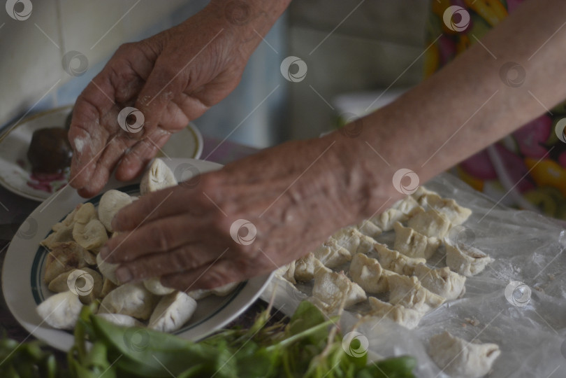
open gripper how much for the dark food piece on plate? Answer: 4.6 centimeters
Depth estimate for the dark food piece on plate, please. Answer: 79.8 centimeters
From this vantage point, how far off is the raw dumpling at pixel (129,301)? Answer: 60.9 centimeters
